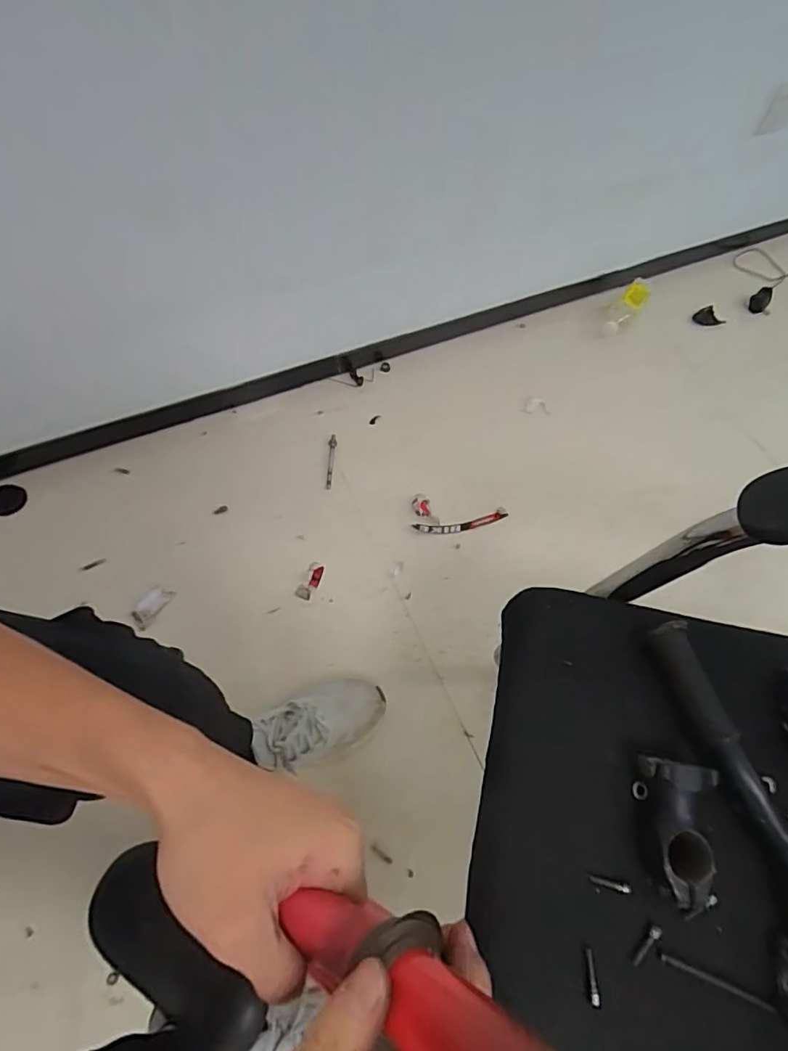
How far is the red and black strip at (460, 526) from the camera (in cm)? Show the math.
Opposite edges: (414, 530), (508, 514)
Physical span ≈ 17.1 cm
Span in pixels = √((508 - 414)² + (530 - 514)²) = 95 px
Focal length ≈ 540 px
Distance = focal length × physical span / span in pixels = 540 × 17.1 / 95 = 97.2 cm
